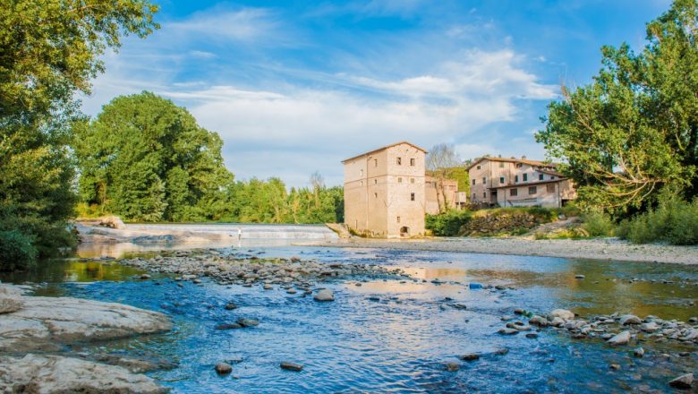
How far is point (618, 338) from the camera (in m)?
5.574
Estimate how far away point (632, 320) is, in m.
6.574
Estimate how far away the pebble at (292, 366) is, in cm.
476.6
